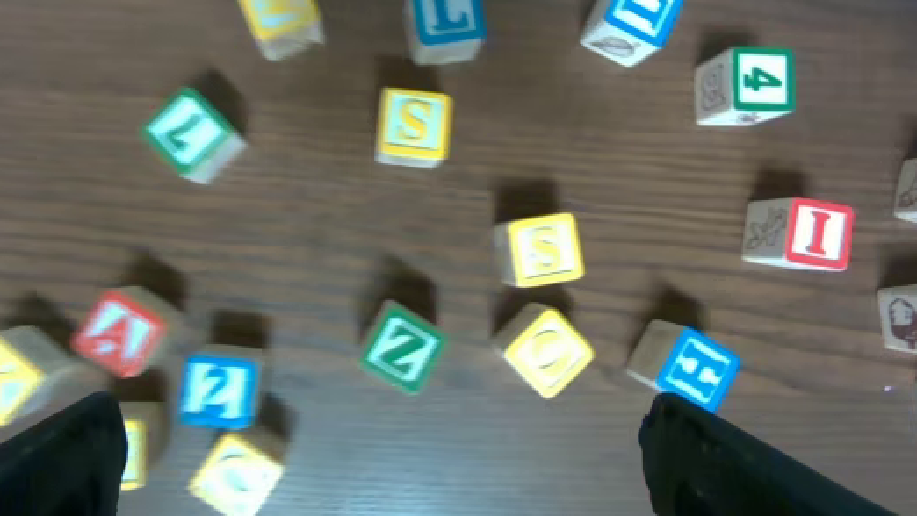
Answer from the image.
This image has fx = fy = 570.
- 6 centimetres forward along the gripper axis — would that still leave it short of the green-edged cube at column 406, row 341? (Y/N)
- Y
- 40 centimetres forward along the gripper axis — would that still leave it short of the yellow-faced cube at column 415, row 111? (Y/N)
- N
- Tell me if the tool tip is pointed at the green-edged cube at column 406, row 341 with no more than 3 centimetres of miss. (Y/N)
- N
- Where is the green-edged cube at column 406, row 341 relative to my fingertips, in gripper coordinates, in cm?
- right: 1.3 centimetres, down: 8.5 centimetres, forward: 13.3 centimetres
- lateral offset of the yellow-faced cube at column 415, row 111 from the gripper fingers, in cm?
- right: 1.7 centimetres
